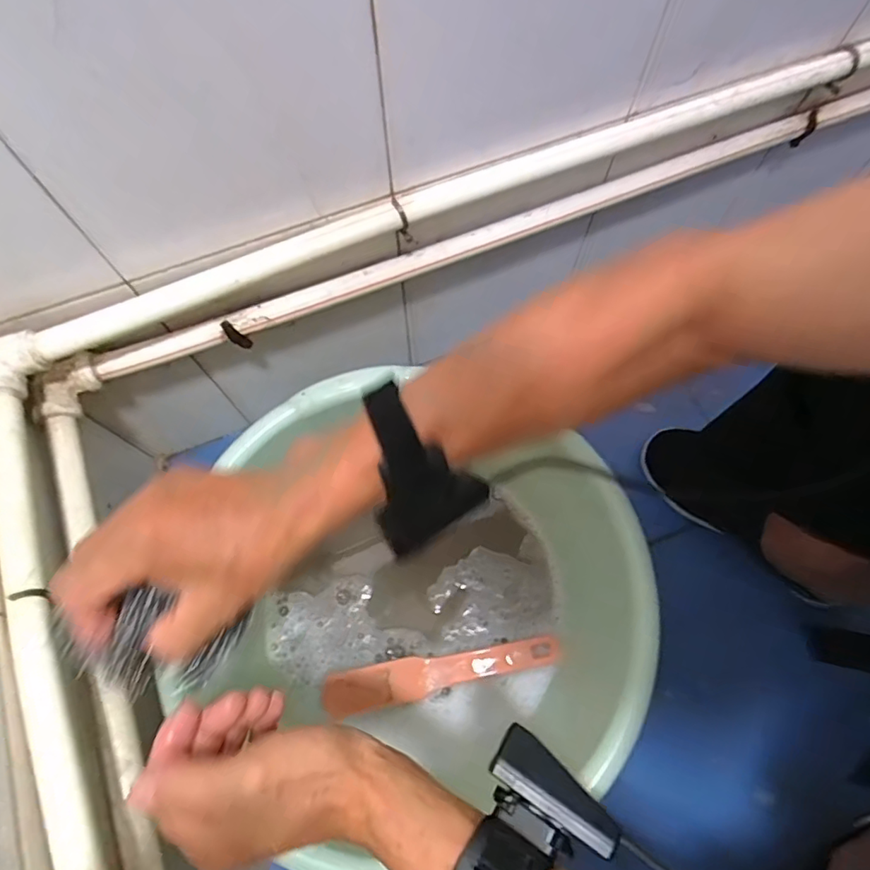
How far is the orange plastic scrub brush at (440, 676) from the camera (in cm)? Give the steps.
Edges: (322, 701), (558, 643)
Real span parallel to the image plane ≈ 23.0 cm
Span in pixels = sqrt((558 - 322)^2 + (701 - 643)^2) = 243 px
Focal length ≈ 540 px
Depth = focal length * real span / span in pixels = 540 * 23.0 / 243 = 51.1 cm
